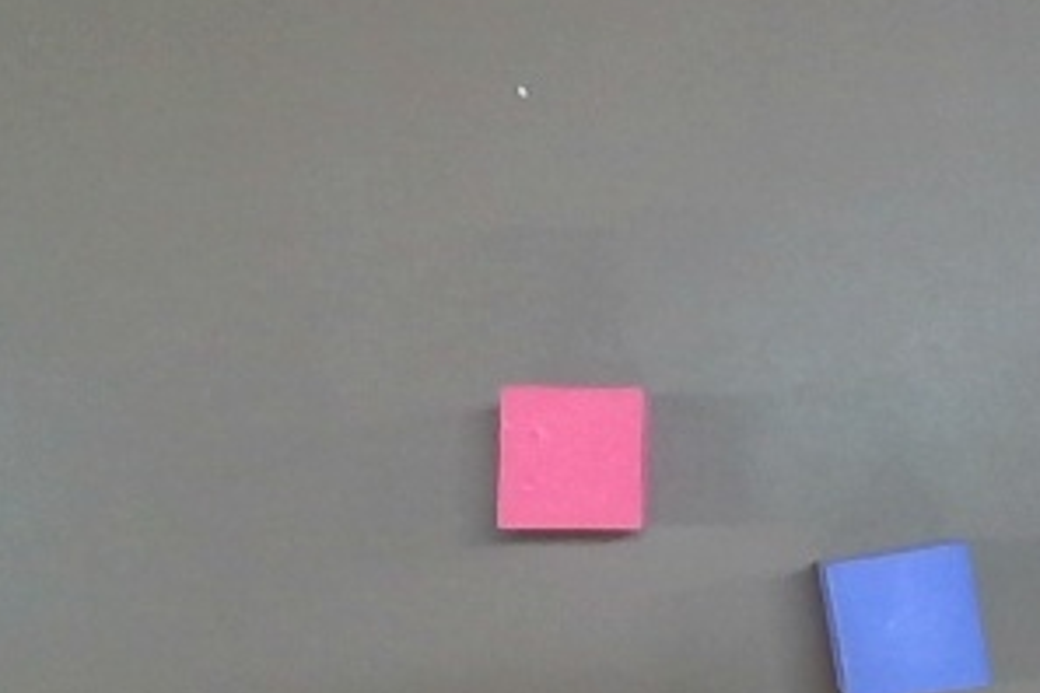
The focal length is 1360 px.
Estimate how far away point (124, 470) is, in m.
0.618
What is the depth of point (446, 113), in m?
0.619
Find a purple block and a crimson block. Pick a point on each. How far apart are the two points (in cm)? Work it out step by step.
Purple block: at (908, 628), depth ≈ 55.8 cm
Crimson block: at (572, 456), depth ≈ 56.0 cm
Difference in the image plane ≈ 15.5 cm
Depth difference = 56.0 − 55.8 = 0.2 cm
Straight-line distance = √(difference in the image plane² + depth difference²) = √(15.5² + 0.2²) = 15.5 cm
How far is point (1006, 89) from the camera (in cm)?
61.9
